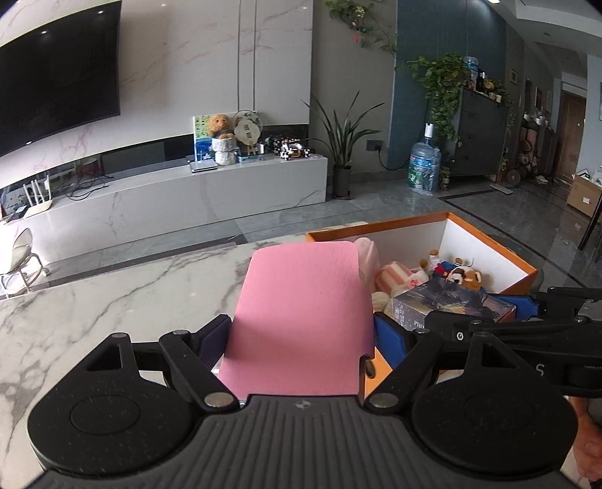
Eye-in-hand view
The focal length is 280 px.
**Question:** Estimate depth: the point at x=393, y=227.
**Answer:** 0.44 m

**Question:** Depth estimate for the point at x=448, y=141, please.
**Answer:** 2.15 m

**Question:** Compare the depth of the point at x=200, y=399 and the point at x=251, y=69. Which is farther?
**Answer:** The point at x=251, y=69

